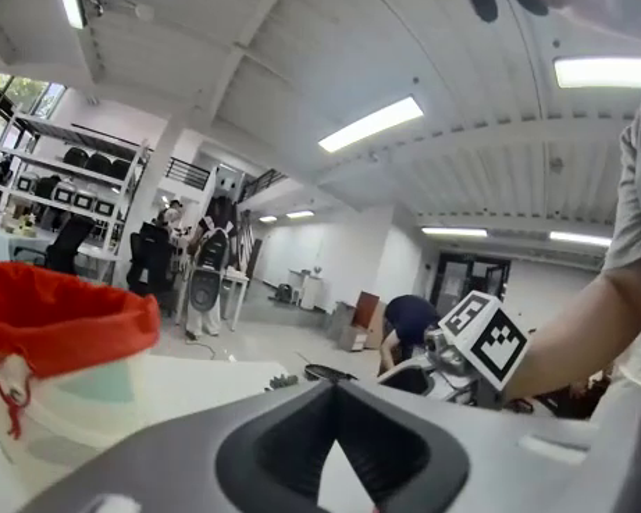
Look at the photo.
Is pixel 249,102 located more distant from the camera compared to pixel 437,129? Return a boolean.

true

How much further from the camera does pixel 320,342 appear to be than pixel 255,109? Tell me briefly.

The range offset of pixel 320,342 beyond pixel 255,109 is 0.81m.

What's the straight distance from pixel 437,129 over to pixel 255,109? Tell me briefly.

The straight-line distance between pixel 437,129 and pixel 255,109 is 2.24m.

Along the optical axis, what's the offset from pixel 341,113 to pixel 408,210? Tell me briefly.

Pixel 408,210 sits deeper in the scene than pixel 341,113, by 1.92m.

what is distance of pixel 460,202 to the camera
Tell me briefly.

Pixel 460,202 has a depth from the camera of 3.11m.

